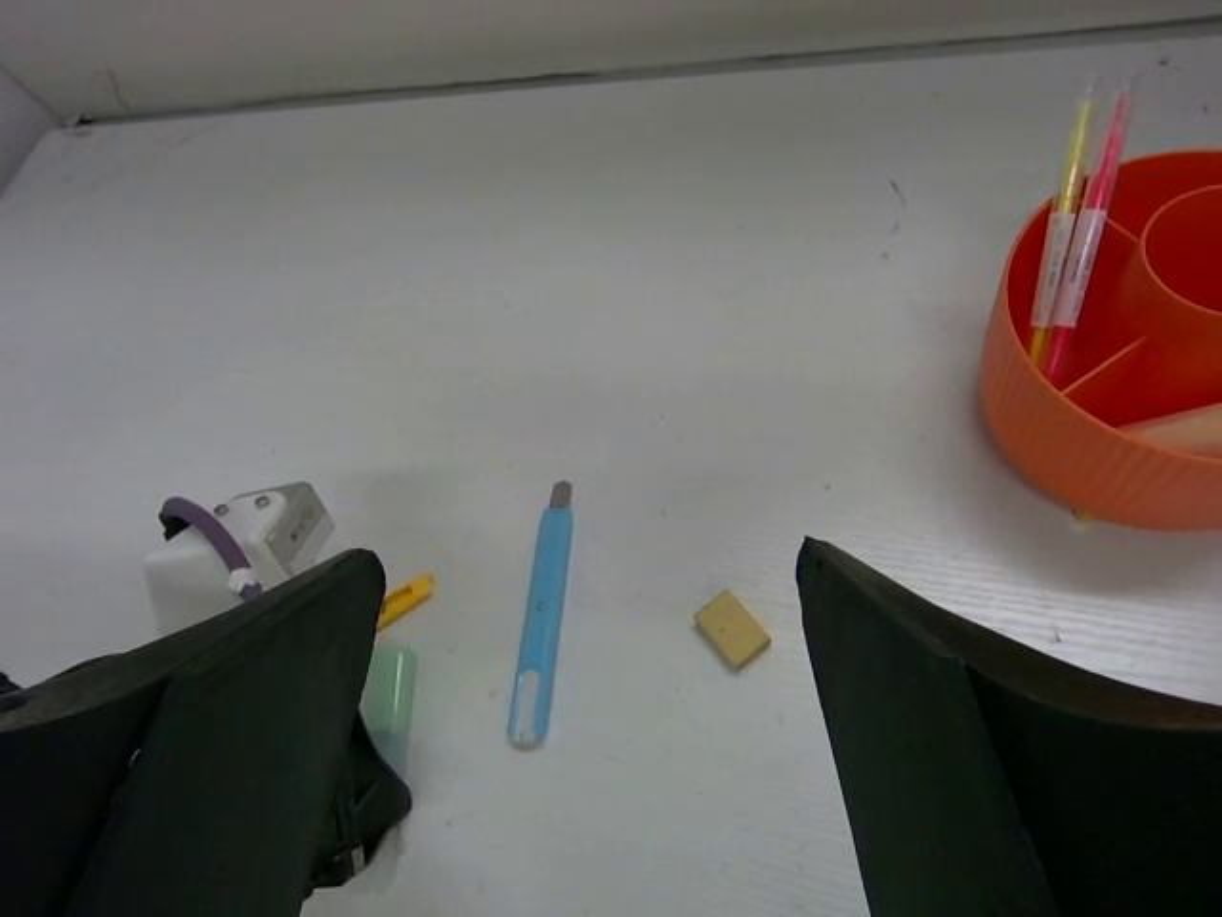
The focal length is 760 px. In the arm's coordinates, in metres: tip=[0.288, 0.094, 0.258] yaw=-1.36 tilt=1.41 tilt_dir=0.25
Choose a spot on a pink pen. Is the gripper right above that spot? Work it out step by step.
Pink pen: at (1087, 243)
Going straight down, the gripper lands at: (735, 754)
Gap right in the picture ≈ 0.173 m
Gap up in the picture ≈ 0.175 m
Picture right, in the arm's axes = (cos(yaw), sin(yaw)) = (cos(-1.36), sin(-1.36)) = (0.209, -0.978)
Picture up, in the arm's axes = (-sin(yaw), cos(yaw)) = (0.978, 0.209)
Move = gap right × picture right + gap up × picture up = 0.173 × (0.209, -0.978) + 0.175 × (0.978, 0.209) = (0.207, -0.133) m
Target = tip + move = (0.288, 0.094) + (0.207, -0.133) = (0.495, -0.039) m
Length of the move = √(0.207² + (-0.133)²) = 0.246 m
Lined up (within 0.02 m)? 0.246 ≥ 0.02, so no
